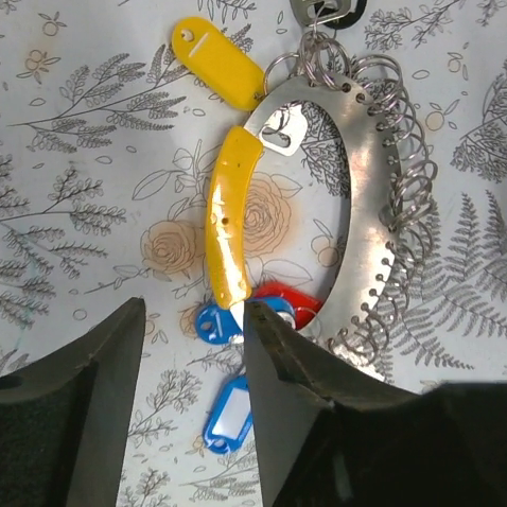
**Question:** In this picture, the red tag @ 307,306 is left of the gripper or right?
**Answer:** right

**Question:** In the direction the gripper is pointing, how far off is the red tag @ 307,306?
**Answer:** About 32 mm along the axis.

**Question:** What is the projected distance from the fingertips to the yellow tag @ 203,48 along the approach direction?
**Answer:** 99 mm more.

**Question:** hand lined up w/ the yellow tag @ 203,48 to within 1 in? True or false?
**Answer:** False.

